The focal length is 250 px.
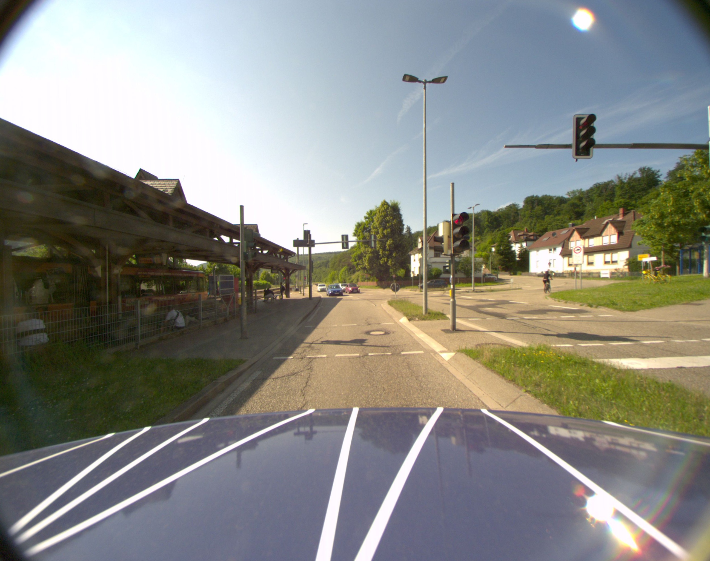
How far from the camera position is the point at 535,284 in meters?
40.1

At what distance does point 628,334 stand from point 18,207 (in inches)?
548

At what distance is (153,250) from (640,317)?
18.1 metres

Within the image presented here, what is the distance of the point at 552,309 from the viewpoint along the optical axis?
1287 cm

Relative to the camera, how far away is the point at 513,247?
6998cm

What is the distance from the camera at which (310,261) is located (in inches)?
914

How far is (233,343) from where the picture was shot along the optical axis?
747 cm

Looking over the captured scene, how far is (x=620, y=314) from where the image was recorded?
1009cm

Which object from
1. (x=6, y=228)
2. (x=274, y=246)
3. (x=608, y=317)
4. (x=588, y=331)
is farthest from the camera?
(x=274, y=246)

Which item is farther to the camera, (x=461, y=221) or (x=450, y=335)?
(x=450, y=335)

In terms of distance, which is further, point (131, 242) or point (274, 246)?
point (274, 246)

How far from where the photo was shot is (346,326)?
9.62 m

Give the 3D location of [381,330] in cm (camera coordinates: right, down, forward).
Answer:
(89, 168, 885)

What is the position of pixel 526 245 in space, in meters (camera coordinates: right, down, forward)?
(51.25, -11.48, 75.13)

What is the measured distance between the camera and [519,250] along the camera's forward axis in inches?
3056

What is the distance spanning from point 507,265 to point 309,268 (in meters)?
65.9

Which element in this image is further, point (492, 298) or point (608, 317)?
point (492, 298)

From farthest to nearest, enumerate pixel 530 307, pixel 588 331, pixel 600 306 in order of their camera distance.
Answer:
pixel 530 307 → pixel 600 306 → pixel 588 331

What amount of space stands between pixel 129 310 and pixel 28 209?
2618mm

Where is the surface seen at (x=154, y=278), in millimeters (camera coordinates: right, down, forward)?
(-15064, -338, 18572)

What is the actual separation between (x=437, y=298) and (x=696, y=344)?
56.2ft

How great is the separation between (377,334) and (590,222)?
64.7 metres

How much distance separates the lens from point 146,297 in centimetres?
1793
